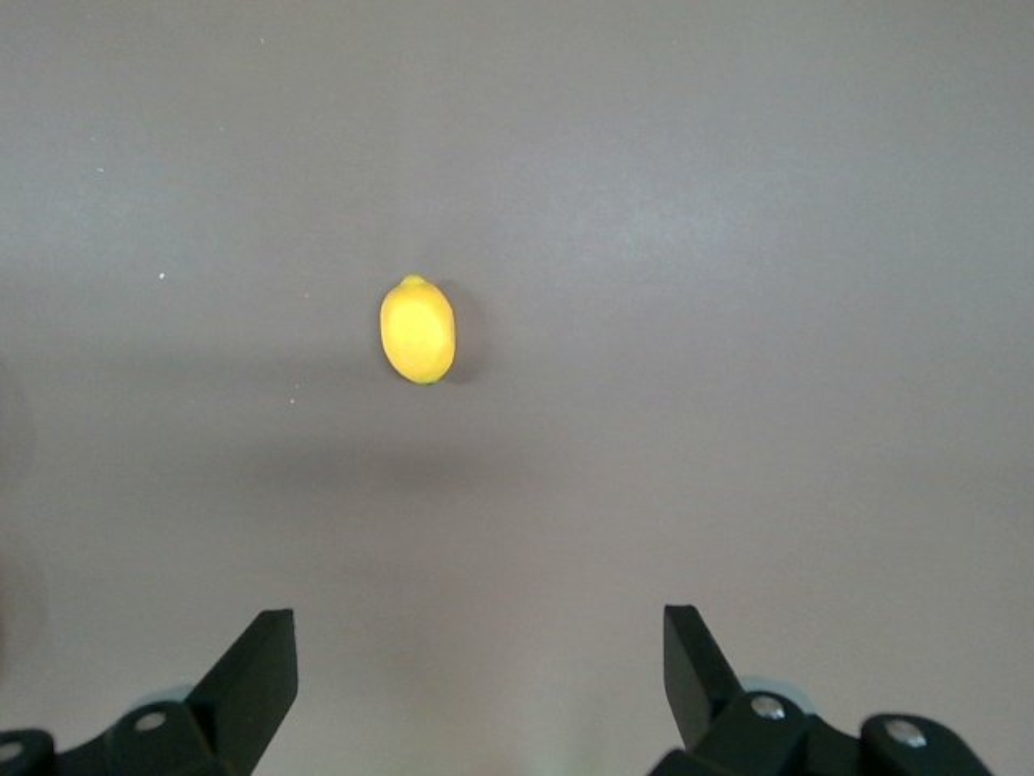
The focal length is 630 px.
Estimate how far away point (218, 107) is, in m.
0.530
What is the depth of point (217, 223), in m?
0.547
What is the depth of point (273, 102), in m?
0.528
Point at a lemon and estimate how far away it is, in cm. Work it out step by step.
Pixel: (417, 327)
Edges: (413, 275), (421, 383)
Span in the image = sqrt((421 - 413)^2 + (383 - 275)^2) = 108 px
Physical span ≈ 8.9 cm
Depth = focal length * physical span / span in the image = 630 * 8.9 / 108 = 51.9 cm
